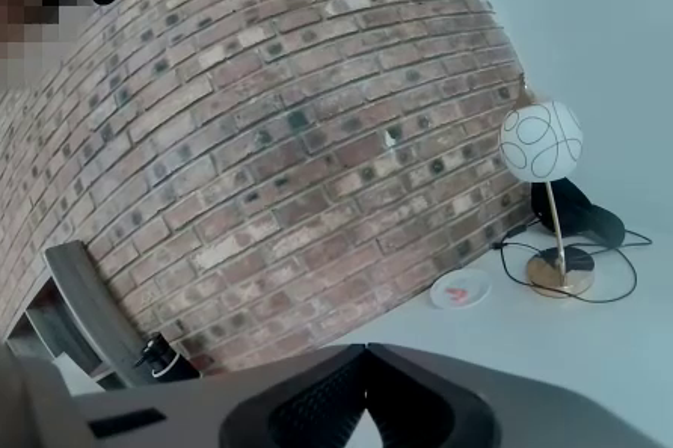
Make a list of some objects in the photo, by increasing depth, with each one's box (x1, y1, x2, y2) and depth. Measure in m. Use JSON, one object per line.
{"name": "white patterned table lamp", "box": [499, 101, 595, 297], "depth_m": 0.256}
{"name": "white plate", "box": [430, 268, 492, 309], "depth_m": 0.537}

